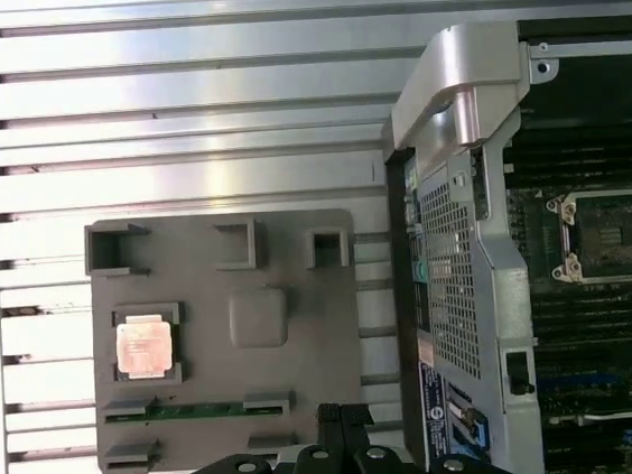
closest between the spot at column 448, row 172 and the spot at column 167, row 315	The spot at column 448, row 172.
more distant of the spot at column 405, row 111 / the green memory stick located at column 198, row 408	The green memory stick located at column 198, row 408.
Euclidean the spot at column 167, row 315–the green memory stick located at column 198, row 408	78 mm.
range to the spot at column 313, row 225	370 mm.
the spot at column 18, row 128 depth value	377 mm.
